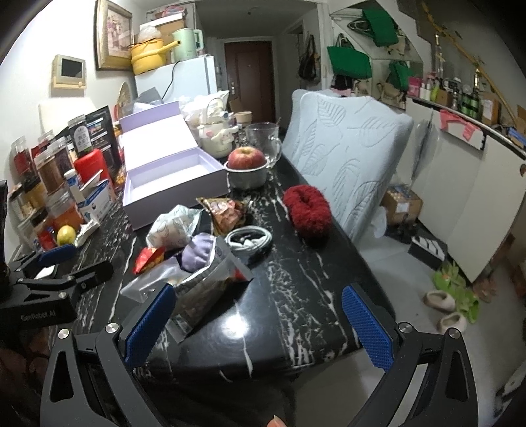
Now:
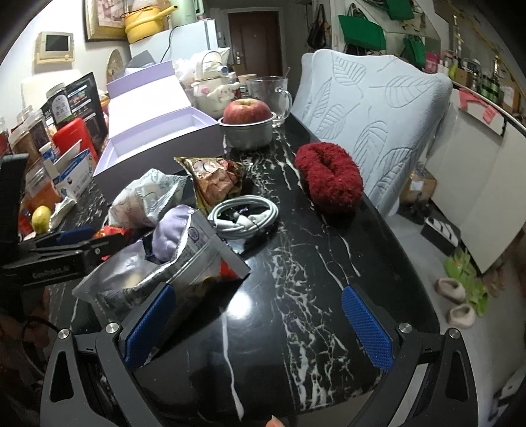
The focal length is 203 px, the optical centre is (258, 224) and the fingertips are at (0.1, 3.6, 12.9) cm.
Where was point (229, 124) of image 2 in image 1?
[233, 170]
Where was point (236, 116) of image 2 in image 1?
[238, 163]
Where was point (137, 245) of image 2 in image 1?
[173, 260]
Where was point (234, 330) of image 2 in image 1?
[244, 313]
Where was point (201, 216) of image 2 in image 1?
[221, 240]
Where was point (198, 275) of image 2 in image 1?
[222, 276]
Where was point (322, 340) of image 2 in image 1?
[303, 318]
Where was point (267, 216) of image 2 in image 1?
[263, 240]
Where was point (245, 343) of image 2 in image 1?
[252, 321]
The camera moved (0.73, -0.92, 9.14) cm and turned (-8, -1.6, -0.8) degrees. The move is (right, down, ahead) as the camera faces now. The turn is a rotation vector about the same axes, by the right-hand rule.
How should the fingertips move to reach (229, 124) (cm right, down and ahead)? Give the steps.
Same point in image 1: (233, 170)
Lens distortion: too large to triangulate
Depth by eye: about 28.1 cm
Right of the camera: about -4.5 cm
Down from the camera: about -15.1 cm
From the fingertips = (right, down, depth) - fingertips = (-4.5, -15.1, 28.1) - (0.1, 3.6, 12.9) = (-4.6, -18.7, 15.2) cm
Between the fingers? no
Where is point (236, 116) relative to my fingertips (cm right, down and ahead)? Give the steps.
Same point in image 1: (238, 163)
Lens distortion: too large to triangulate
Depth by eye: about 27.2 cm
Right of the camera: about -3.3 cm
Down from the camera: about -16.1 cm
From the fingertips = (right, down, depth) - fingertips = (-3.3, -16.1, 27.2) - (0.1, 3.6, 12.9) = (-3.4, -19.7, 14.3) cm
Between the fingers? no
